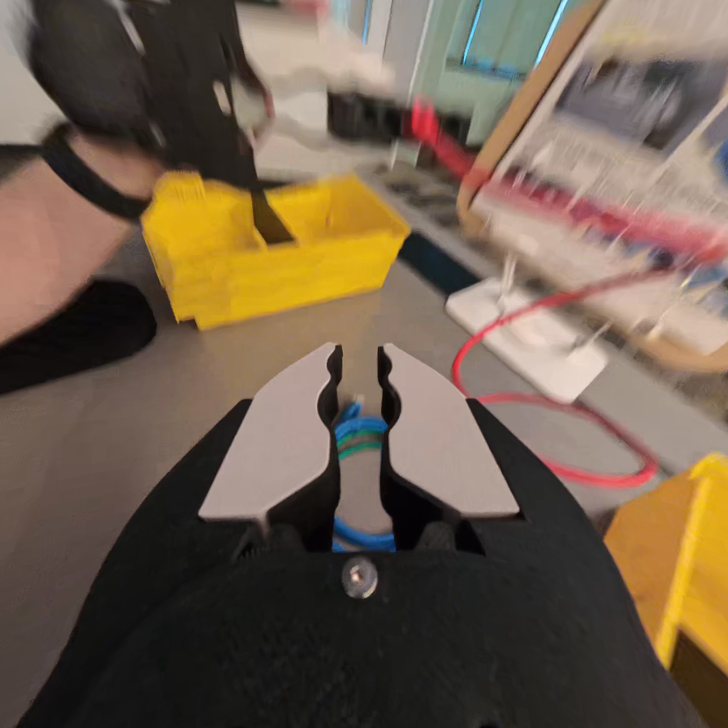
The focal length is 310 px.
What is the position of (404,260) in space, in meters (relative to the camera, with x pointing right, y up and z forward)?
(0.072, 0.185, 0.546)

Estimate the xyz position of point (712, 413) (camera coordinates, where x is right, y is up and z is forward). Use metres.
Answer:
(1.787, -0.254, 1.567)

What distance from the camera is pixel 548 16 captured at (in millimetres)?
3637

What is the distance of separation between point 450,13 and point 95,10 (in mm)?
3746

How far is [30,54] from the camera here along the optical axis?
9.4 centimetres

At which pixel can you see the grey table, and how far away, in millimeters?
(118, 453), 258 millimeters

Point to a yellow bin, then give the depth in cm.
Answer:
(275, 272), 34.3 cm

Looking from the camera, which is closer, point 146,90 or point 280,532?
point 280,532

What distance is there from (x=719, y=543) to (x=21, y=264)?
608mm

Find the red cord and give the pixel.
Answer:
(599,477)

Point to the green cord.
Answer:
[367, 433]

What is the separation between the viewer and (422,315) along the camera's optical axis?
0.458m

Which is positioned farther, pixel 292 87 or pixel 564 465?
pixel 564 465

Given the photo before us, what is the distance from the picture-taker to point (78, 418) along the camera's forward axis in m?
0.269

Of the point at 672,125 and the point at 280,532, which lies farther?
the point at 672,125

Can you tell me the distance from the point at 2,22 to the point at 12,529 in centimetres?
270.8

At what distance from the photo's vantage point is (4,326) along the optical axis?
0.788 ft

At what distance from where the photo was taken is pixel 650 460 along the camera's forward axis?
368 mm

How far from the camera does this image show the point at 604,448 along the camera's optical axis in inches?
14.37

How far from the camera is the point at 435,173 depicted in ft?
10.614

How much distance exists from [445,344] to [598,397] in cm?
22.1
